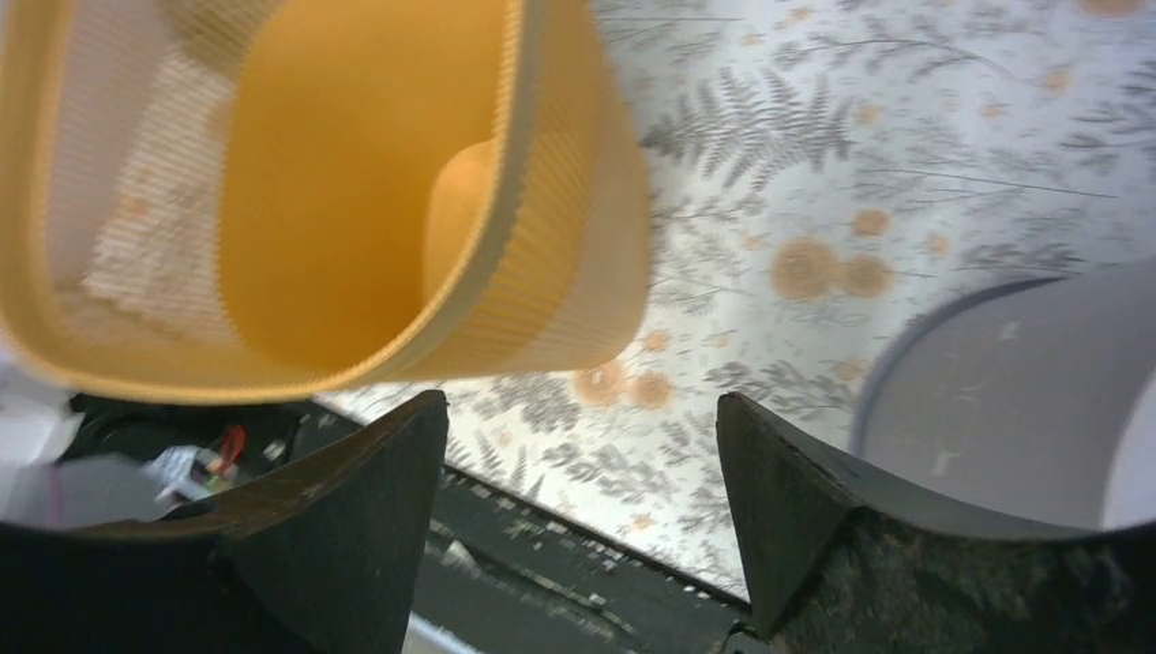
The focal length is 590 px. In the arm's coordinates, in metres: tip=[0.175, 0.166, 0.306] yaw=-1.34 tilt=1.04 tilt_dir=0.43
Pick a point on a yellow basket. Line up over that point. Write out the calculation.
Yellow basket: at (243, 265)
Spot straight below the gripper: (718, 411)
Error right in the image ~ -0.249 m
Error up in the image ~ 0.086 m
Image right, in the arm's axes = (cos(yaw), sin(yaw)) = (cos(-1.34), sin(-1.34)) = (0.229, -0.973)
Image up, in the arm's axes = (-sin(yaw), cos(yaw)) = (0.973, 0.229)
Move = error right * image right + error up * image up = -0.249 * (0.229, -0.973) + 0.086 * (0.973, 0.229) = (0.027, 0.262) m
Target = tip + move = (0.175, 0.166) + (0.027, 0.262) = (0.202, 0.428) m
Length of the move = sqrt(0.027**2 + 0.262**2) = 0.263 m
Already lined up (within 0.02 m)? 0.263 >= 0.02, so no
